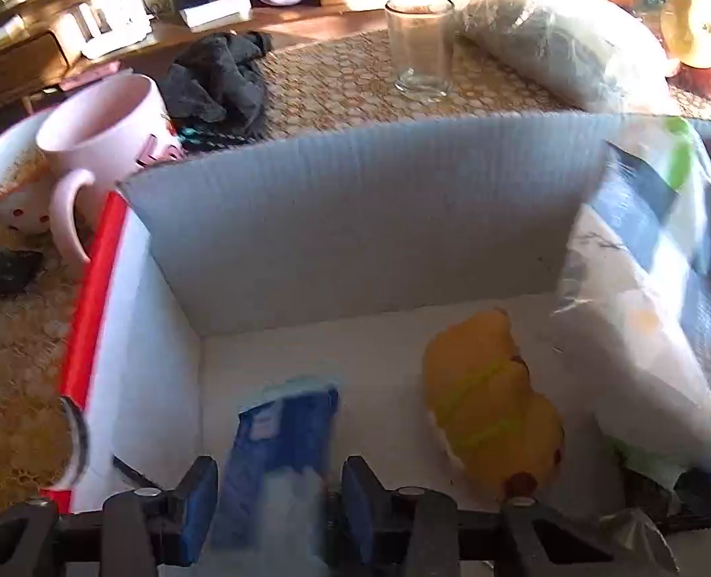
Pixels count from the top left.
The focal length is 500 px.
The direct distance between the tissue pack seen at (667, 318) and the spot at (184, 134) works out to 13.9 in.
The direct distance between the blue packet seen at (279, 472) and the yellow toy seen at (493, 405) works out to 3.3 in.
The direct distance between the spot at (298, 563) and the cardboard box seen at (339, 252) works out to 5.3 in.
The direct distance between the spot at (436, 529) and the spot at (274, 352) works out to 7.0 in.
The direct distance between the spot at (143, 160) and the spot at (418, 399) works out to 7.8 in.
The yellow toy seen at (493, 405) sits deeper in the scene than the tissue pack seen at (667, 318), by 3.4 in.
